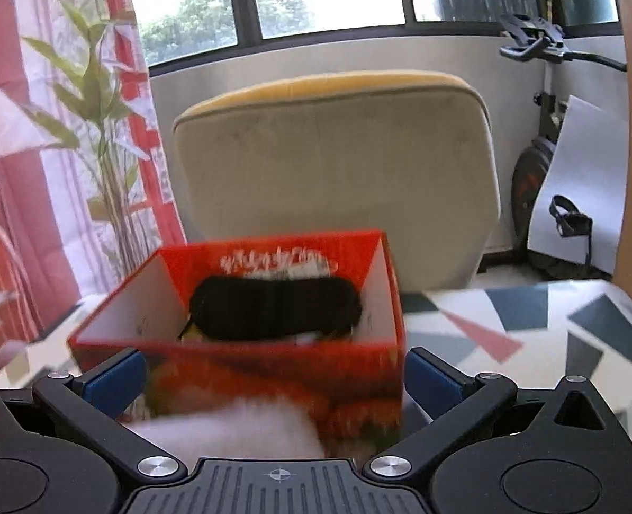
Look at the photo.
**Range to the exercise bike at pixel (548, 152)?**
Around 1211 millimeters

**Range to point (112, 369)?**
Around 102 millimeters

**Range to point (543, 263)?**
Around 1432 millimeters

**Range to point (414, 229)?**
Around 529 millimeters

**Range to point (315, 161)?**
Around 464 millimeters

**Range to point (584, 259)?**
Around 981 millimeters

